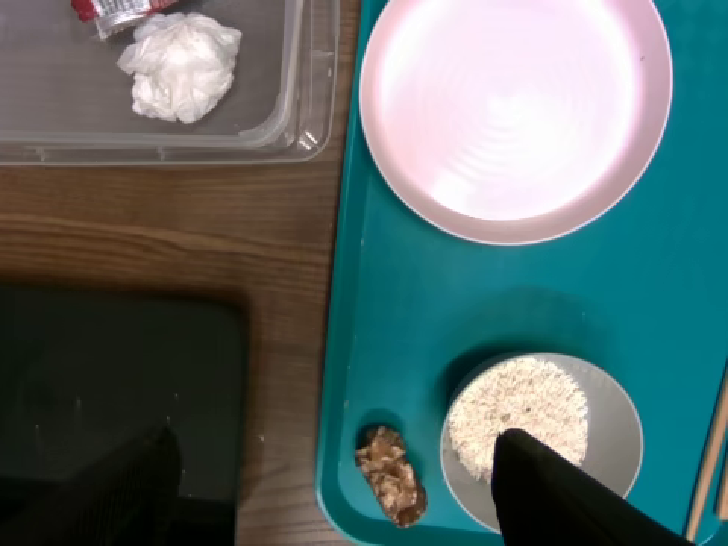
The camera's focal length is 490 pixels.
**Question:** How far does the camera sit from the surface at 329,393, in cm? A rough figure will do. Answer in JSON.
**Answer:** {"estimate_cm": 34}

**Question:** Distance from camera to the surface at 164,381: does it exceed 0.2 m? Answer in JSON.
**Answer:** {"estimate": true}

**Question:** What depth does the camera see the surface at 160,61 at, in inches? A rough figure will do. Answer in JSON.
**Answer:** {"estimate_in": 11}

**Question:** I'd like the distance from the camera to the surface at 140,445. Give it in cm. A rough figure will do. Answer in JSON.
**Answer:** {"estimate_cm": 8}

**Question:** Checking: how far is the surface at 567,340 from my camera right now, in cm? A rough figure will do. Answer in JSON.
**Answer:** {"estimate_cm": 34}

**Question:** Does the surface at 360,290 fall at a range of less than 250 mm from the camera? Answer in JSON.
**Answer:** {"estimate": false}

